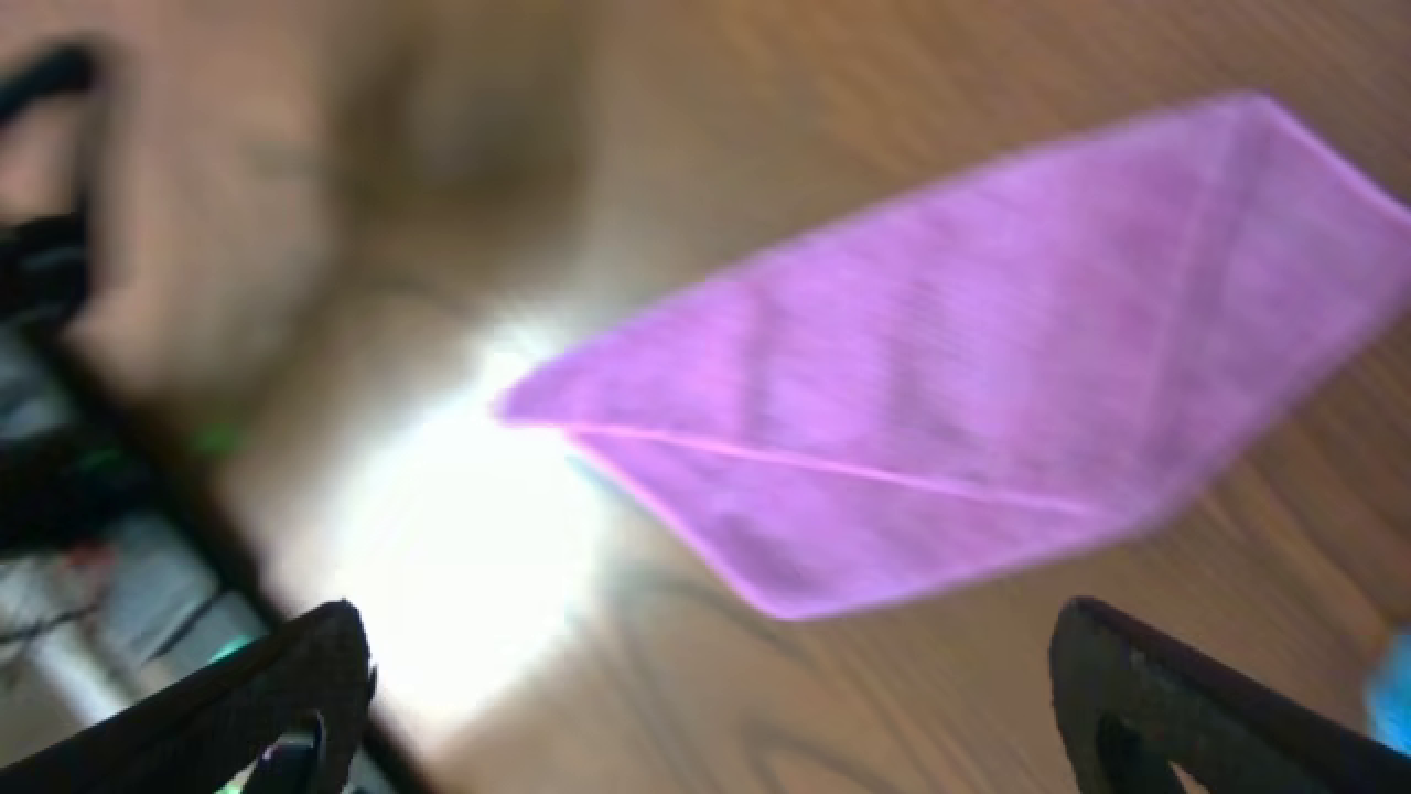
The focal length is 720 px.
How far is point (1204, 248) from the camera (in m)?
0.302
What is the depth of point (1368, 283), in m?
0.293
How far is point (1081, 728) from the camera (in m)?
0.088
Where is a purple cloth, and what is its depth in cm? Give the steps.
Pixel: (949, 393)
Endpoints: (909, 194), (1051, 558)
Span in pixels = sqrt((1051 - 909)**2 + (558 - 194)**2) = 391 px
Real span ~ 17.6 cm
Depth = focal length * real span / span in pixels = 720 * 17.6 / 391 = 32.4 cm
